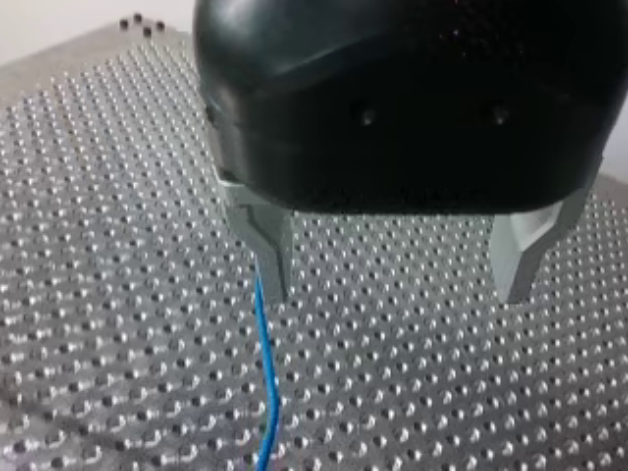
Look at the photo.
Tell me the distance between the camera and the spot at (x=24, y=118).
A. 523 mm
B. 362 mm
A
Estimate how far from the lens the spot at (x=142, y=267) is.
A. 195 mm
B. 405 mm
B
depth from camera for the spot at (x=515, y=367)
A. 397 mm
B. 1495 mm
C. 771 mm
A
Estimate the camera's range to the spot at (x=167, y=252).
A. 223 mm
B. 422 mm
B
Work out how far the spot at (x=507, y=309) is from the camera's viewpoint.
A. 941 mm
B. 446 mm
B
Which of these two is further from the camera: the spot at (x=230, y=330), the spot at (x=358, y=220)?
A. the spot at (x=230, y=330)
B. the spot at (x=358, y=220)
B
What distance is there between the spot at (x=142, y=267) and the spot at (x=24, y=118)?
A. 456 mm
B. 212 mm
B
